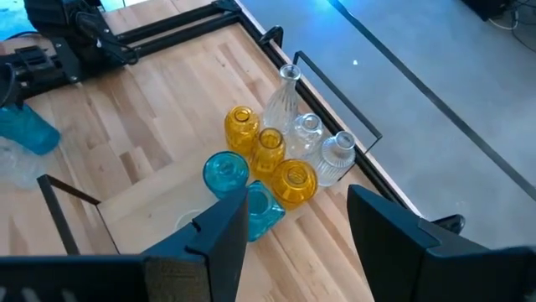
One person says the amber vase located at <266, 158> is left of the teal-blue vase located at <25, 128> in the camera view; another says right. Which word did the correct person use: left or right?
Right.
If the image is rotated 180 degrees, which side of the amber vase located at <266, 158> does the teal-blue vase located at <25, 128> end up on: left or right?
Right.
